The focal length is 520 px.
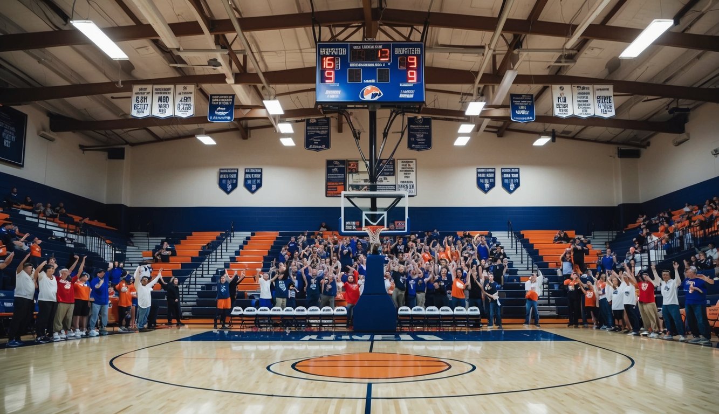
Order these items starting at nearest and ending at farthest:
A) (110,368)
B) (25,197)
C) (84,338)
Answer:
(110,368) < (84,338) < (25,197)

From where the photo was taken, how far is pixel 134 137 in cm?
2561

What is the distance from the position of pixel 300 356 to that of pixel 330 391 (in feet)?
10.9

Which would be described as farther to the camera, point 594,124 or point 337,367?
point 594,124

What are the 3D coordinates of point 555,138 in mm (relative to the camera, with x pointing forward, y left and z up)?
(25984, -9755, 3417)

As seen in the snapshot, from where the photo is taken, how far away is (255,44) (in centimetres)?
1725

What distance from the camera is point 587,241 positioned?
885 inches

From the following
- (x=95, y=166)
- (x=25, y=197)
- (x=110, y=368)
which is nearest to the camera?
(x=110, y=368)

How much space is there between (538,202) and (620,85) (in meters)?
9.47

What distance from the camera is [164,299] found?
1884 centimetres

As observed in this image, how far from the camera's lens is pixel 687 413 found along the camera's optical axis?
17.1ft

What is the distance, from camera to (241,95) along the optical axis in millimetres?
18406

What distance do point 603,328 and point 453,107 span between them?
476 inches

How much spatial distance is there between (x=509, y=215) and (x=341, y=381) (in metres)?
20.4

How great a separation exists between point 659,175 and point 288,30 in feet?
59.2

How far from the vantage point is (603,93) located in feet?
50.6

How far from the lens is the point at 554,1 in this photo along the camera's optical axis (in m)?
14.4

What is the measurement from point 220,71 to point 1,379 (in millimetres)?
11345

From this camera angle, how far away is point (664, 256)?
61.6 feet

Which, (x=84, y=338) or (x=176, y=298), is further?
(x=176, y=298)

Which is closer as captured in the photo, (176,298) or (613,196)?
(176,298)

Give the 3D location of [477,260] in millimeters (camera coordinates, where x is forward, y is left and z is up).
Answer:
(17781, -4016, -1825)

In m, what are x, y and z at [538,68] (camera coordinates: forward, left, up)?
(18.39, -6.28, 4.86)
